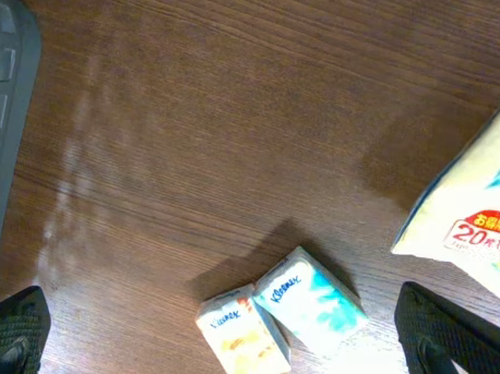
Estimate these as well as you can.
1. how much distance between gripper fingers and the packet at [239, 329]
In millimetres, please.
209 mm
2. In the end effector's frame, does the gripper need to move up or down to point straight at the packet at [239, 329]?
down
